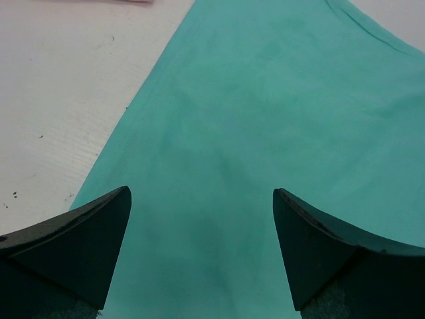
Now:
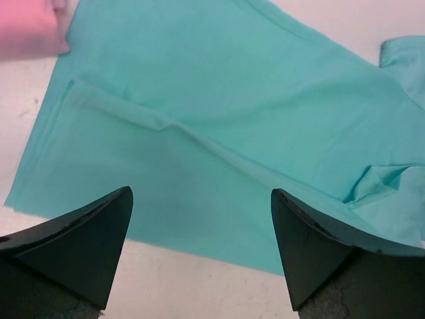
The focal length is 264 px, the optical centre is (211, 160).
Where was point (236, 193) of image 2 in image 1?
[298, 172]
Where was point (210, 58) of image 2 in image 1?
[281, 31]
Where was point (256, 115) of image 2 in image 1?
[325, 93]
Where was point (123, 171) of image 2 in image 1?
[178, 118]
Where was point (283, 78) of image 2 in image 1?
[355, 63]
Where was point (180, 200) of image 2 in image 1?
[234, 165]
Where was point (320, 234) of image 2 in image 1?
on the gripper
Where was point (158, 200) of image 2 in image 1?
[209, 159]
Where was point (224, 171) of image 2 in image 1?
[286, 144]
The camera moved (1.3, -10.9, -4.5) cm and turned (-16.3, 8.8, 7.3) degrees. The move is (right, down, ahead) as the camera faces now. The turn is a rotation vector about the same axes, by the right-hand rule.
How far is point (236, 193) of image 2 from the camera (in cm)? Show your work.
Same point in image 1: (298, 172)
Lens distortion: small
Corrected for the turn = (298, 172) rotated by (16.3, -8.8, -7.3) degrees = (253, 88)
Parallax in y = 88 - 193 = -105 px
Pixels from centre = 88 - 160 = -72 px
Depth = (focal length · move down - pixels from centre · move ahead) / parallax = (264 · (-10.9) - (-72) · (-4.5)) / (-105) = (-2877.6 - 324) / (-105) = -3201.6 / (-105) = 30.5 cm
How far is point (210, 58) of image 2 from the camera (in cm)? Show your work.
Same point in image 1: (281, 31)
Lens distortion: small
Corrected for the turn = (281, 31) rotated by (16.3, -8.8, -7.3) degrees = (224, -82)
Parallax in y = -82 - 58 = -140 px
Pixels from centre = -82 - 160 = -242 px
Depth = (focal length · move down - pixels from centre · move ahead) / parallax = (264 · (-10.9) - (-242) · (-4.5)) / (-140) = (-2877.6 - 1089) / (-140) = -3966.6 / (-140) = 28.3 cm
